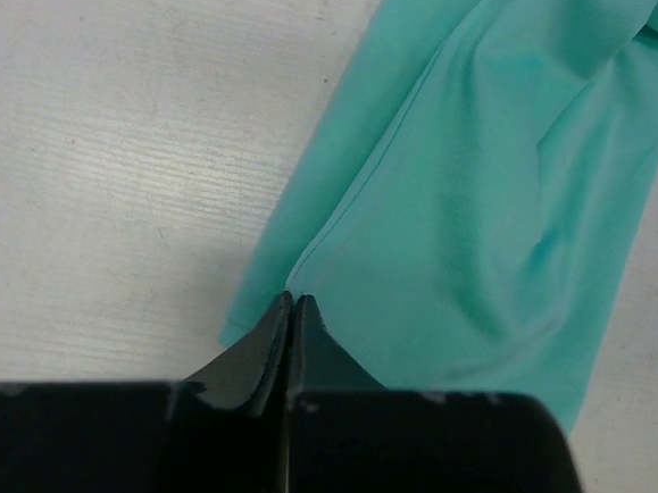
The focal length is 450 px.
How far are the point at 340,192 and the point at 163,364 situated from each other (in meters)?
0.101

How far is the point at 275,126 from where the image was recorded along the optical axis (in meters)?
0.185

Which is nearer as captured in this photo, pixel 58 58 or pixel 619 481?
pixel 58 58

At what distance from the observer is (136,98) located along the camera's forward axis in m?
0.172

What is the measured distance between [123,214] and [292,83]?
0.087 metres

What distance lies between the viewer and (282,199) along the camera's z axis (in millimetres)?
185

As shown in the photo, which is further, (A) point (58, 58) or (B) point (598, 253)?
(B) point (598, 253)

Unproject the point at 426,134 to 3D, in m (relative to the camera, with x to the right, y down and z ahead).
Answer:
(0.041, -0.047, 0.191)

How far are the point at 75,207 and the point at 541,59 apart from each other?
202 millimetres

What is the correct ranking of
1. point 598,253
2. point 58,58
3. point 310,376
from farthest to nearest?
point 598,253 → point 58,58 → point 310,376

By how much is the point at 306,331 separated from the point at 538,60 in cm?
16.5

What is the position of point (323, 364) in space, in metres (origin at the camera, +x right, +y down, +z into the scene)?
(-0.001, 0.023, 0.086)

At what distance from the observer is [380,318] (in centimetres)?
19.0

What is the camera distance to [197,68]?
177 mm

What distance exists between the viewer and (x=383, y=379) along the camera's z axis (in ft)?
0.623

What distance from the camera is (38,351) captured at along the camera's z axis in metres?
0.165

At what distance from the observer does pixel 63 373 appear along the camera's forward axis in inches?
6.57

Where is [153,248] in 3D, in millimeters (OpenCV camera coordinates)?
(-69, 1, 174)

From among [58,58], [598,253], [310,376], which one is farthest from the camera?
[598,253]

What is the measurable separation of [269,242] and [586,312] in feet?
0.496

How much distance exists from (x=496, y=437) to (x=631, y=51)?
24.3cm

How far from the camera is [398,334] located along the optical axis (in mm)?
191

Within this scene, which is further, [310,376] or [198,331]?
[198,331]
